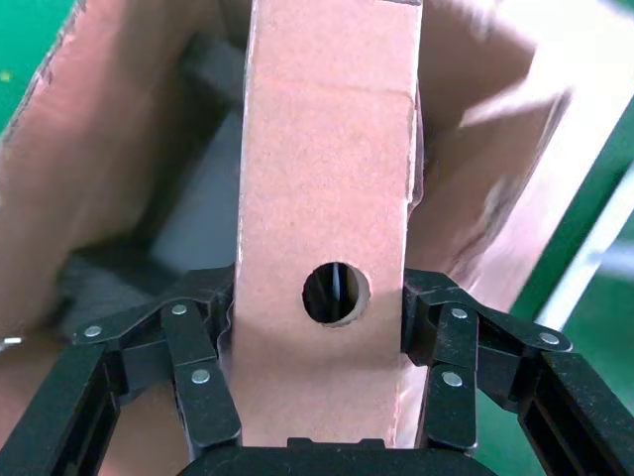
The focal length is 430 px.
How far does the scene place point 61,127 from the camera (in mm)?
300

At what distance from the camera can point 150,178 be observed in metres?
0.480

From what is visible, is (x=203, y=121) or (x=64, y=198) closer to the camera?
(x=64, y=198)

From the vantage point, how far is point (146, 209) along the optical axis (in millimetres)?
498

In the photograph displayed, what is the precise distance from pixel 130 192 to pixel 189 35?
0.172 metres

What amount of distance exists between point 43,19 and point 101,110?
225 mm

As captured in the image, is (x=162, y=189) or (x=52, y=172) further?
(x=162, y=189)

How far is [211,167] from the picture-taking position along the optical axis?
49.5 cm

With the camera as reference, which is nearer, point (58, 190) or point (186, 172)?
point (58, 190)

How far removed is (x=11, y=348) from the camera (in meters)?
0.382

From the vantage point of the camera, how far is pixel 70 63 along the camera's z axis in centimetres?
27.8

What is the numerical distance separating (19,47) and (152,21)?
235 millimetres

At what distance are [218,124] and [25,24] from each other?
236mm

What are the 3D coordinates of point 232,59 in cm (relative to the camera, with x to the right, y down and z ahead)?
(-8.3, -17.3, 41.5)

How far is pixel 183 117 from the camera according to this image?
1.562 ft

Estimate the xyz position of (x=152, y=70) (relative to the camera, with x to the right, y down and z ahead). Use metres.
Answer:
(-0.145, -0.147, 0.372)

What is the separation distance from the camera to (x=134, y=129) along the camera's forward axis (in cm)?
39.4

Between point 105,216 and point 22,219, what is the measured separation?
121 millimetres

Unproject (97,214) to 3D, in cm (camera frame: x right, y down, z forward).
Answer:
(-21.7, -2.3, 41.3)

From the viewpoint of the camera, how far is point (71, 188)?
1.151 feet

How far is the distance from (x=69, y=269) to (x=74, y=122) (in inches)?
6.24
